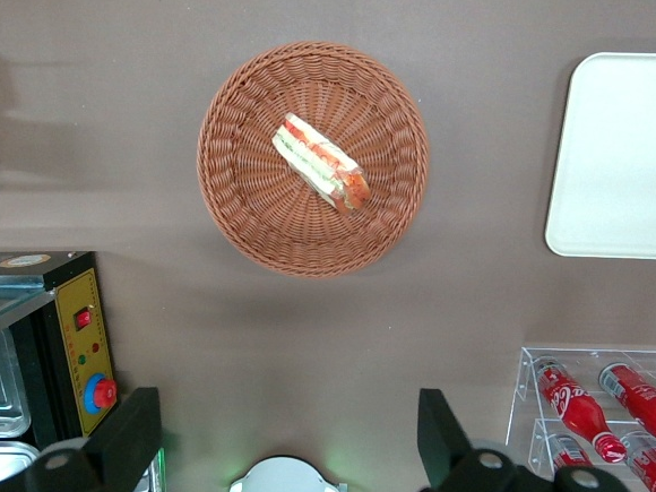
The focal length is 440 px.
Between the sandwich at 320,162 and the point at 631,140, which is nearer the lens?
Going with the sandwich at 320,162.

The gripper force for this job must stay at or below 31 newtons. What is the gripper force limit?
The gripper force limit is 31 newtons.

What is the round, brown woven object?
It is a wicker basket.

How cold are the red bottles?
I can't tell the bottles' temperature from a photo.

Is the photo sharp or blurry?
Mostly sharp

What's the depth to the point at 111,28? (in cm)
57.3 cm, roughly.

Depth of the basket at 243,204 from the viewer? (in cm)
60.9 cm from the camera.

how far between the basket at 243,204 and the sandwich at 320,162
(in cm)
I'd say 15.6 cm.

